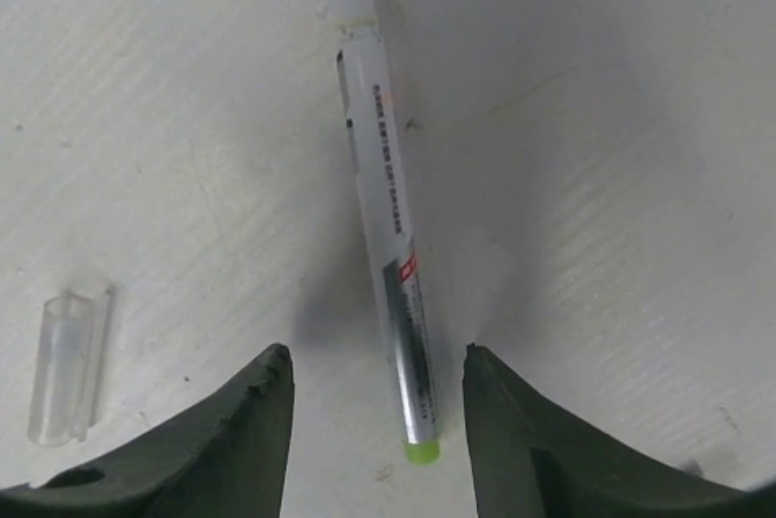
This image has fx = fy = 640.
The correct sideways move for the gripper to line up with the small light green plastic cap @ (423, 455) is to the right.
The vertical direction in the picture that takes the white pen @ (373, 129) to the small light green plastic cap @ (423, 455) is down.
